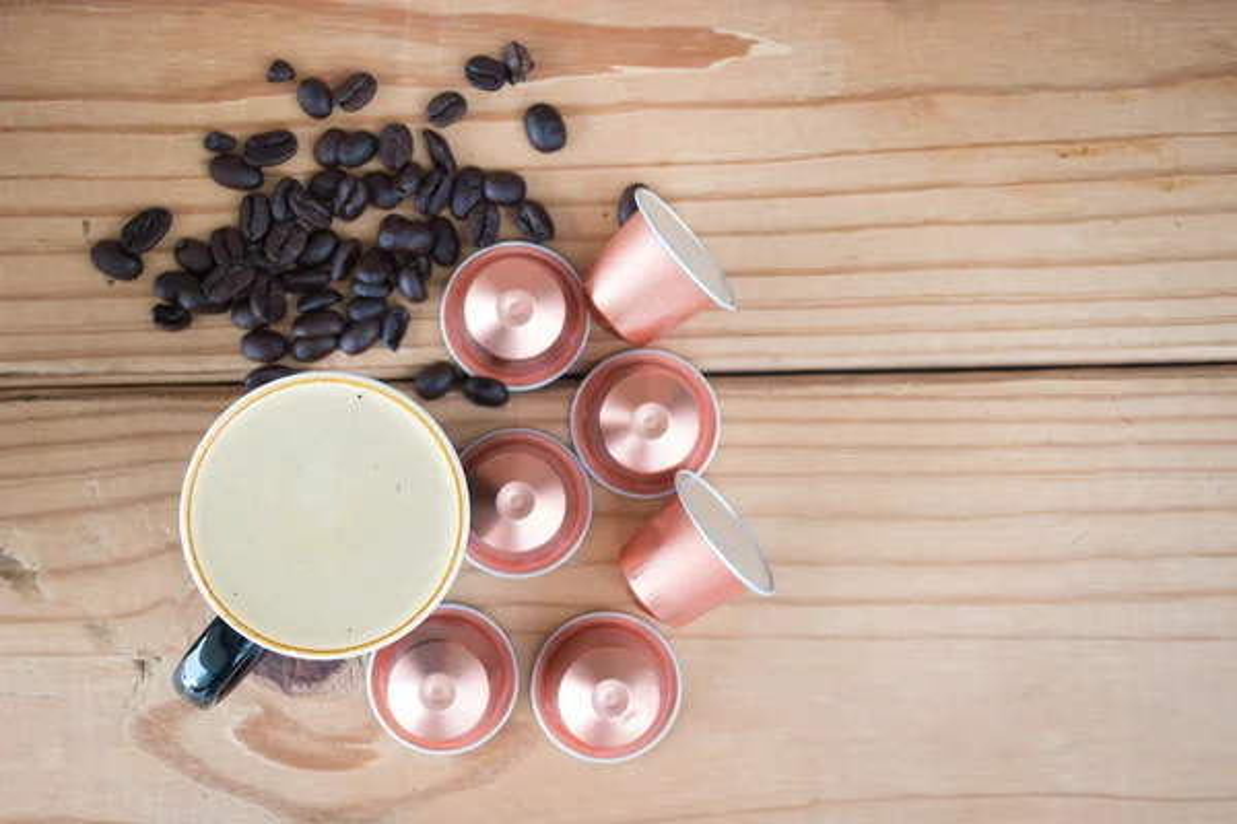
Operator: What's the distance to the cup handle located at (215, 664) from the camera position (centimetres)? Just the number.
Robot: 37.0
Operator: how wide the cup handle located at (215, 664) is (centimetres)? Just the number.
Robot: 1.3
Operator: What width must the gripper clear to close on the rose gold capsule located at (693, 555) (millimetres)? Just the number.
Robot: 31
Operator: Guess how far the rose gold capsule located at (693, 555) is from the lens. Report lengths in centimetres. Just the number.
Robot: 39.4
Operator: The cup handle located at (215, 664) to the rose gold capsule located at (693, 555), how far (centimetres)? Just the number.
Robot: 11.2
